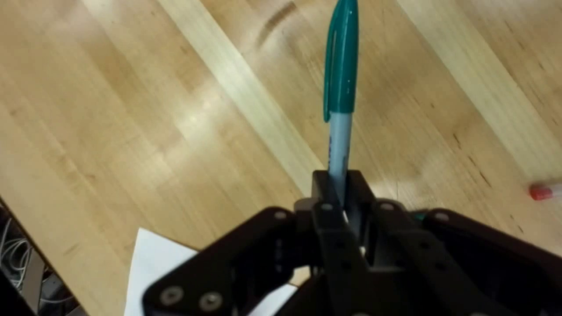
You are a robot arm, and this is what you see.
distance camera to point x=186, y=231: 29 centimeters
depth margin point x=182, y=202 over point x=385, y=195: 4 centimeters
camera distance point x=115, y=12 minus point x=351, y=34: 12 centimeters
